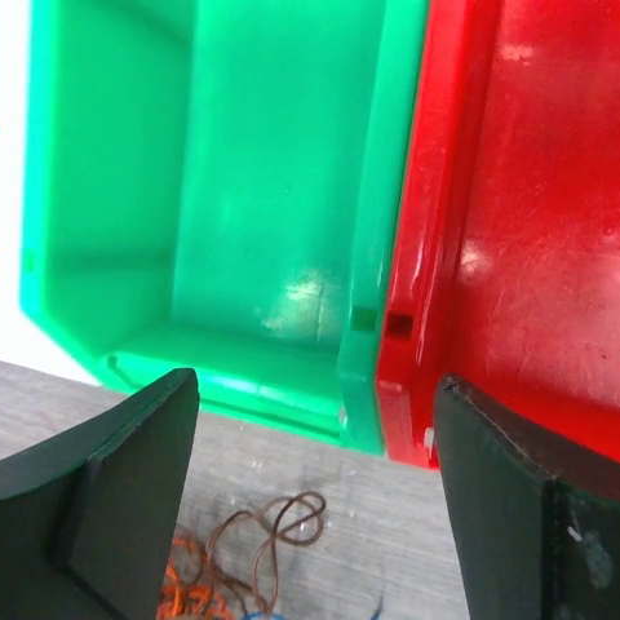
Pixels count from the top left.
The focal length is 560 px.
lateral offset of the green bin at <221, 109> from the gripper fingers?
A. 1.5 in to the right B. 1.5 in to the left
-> B
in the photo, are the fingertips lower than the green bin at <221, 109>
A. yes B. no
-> A
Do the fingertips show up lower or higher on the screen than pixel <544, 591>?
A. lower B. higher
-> B
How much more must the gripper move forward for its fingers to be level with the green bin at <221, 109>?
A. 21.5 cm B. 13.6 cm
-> B
